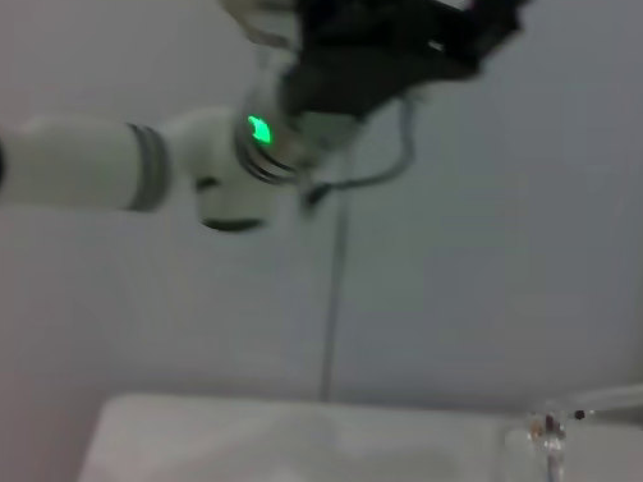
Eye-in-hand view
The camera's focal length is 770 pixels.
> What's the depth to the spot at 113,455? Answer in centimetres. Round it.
Approx. 70 cm
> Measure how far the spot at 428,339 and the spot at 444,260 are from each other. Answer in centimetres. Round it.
Approx. 9 cm
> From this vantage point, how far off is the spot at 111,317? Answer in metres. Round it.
Approx. 0.79 m
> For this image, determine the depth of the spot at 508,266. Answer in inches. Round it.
Approx. 33 in
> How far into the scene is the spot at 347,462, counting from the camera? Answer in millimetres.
Approx. 732 mm
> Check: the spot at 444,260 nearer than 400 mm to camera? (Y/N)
N
